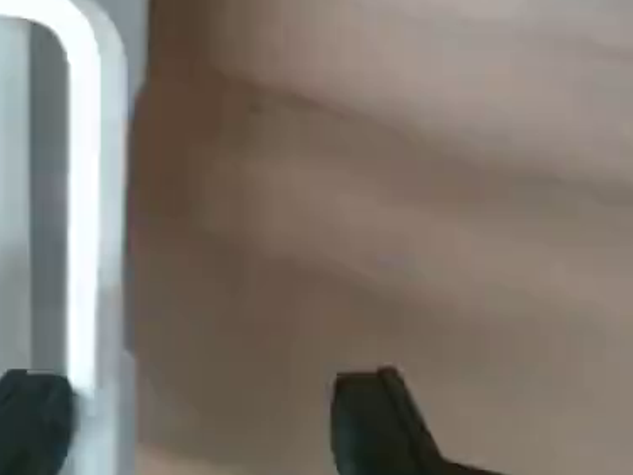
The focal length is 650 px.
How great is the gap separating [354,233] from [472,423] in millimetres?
136

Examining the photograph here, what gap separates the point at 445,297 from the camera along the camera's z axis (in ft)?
1.293

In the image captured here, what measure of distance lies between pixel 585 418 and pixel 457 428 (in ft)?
0.236

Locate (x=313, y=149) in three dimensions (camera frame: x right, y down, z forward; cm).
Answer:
(-0.2, -5.2, 38.3)

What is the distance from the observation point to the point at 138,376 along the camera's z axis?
1.498 feet

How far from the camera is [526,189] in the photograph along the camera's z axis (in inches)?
14.43

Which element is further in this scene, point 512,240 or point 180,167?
point 180,167

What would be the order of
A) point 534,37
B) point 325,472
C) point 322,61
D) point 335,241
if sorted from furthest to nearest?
point 325,472, point 335,241, point 322,61, point 534,37

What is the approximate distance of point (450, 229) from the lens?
382mm

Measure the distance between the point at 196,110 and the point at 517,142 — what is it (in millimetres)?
185

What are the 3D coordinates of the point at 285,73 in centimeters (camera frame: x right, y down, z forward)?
(-1.8, -9.5, 37.2)

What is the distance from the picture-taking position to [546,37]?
0.341m

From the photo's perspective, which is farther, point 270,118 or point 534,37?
point 270,118

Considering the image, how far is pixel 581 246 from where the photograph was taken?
0.370 meters

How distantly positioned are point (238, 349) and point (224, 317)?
23 millimetres

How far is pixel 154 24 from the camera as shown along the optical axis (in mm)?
377

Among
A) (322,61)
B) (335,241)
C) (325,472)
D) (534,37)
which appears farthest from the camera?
(325,472)

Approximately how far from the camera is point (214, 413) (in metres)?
0.452

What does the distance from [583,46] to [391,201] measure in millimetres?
128

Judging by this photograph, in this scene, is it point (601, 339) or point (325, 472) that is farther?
point (325, 472)

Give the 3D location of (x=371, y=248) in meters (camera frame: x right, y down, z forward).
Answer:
(0.032, 0.006, 0.394)

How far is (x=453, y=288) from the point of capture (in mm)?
392

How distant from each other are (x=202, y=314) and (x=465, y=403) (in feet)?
0.564
